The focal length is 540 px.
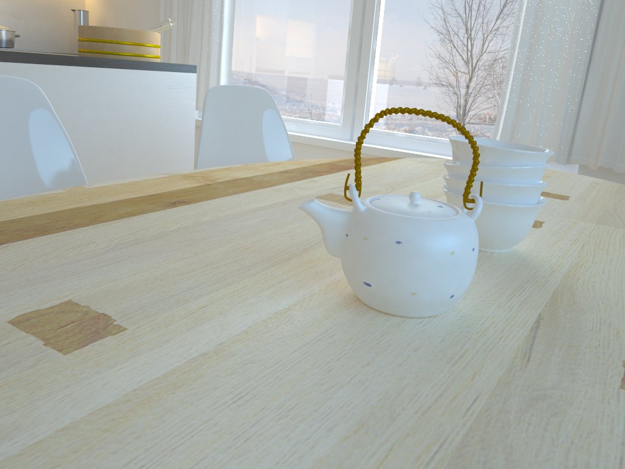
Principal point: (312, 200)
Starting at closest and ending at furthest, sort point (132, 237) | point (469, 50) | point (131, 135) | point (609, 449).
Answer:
point (609, 449) < point (132, 237) < point (131, 135) < point (469, 50)

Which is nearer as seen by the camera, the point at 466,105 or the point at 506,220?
the point at 506,220

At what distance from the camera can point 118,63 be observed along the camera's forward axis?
2.33 metres

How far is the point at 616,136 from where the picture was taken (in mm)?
2552

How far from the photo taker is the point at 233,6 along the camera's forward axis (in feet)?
12.4

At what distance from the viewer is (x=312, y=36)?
3607mm

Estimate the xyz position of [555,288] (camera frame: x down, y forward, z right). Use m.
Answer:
(0.11, 0.68, 0.30)

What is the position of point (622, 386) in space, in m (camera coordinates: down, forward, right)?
(0.16, 0.46, 0.26)

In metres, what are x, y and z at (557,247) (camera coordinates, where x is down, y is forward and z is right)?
(0.07, 0.86, 0.39)

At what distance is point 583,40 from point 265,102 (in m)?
1.64

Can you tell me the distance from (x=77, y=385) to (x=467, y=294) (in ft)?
1.40

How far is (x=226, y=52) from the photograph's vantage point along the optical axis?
3.83 metres

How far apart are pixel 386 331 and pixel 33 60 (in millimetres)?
1973

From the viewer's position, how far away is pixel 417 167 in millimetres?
1533

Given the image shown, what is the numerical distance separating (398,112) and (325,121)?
313cm

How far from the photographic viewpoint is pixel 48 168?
1352 mm

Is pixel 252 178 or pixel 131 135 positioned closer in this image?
pixel 252 178

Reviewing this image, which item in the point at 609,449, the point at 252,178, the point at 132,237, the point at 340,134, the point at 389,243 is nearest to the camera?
the point at 609,449

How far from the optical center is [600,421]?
41 cm

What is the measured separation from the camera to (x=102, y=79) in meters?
2.27

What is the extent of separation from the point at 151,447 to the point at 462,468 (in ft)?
0.65

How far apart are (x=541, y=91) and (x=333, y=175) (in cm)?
183
